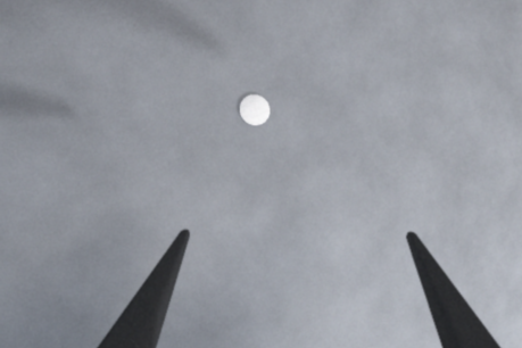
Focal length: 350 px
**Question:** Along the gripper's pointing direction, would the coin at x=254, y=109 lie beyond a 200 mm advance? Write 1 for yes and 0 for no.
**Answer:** 0

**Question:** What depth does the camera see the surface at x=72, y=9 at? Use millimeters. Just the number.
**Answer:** 199

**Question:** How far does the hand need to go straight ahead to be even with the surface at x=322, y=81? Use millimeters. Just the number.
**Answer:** 122

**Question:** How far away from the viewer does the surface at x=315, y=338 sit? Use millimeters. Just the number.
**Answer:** 246

